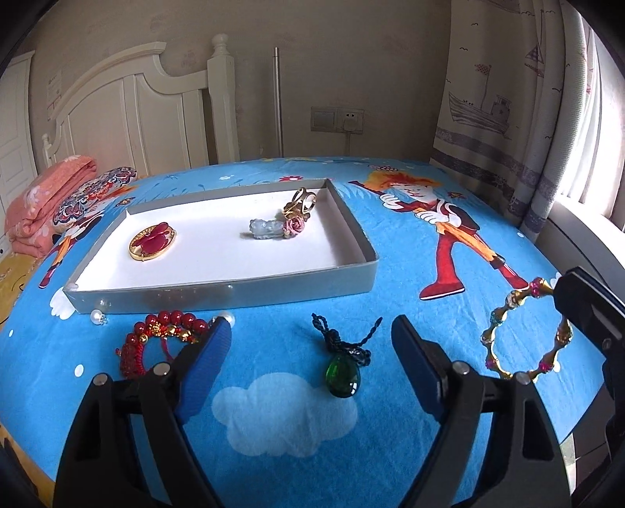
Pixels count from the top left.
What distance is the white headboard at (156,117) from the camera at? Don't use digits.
Sixty-nine centimetres.
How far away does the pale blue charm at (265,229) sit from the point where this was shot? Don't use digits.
Twenty-four centimetres.
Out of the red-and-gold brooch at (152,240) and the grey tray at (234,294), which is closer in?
The grey tray.
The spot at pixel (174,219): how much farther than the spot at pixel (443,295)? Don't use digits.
Nine centimetres.
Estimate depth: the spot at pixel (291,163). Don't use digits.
Forty-seven centimetres.
